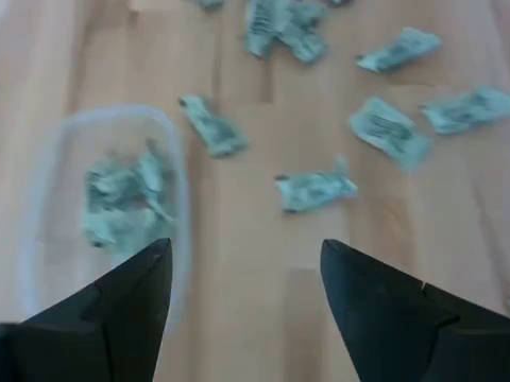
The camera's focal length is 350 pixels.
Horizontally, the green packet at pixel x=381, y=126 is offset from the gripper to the right.
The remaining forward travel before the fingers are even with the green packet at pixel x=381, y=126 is 6.0 in.
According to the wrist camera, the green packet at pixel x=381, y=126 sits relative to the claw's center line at 0.7 in up.
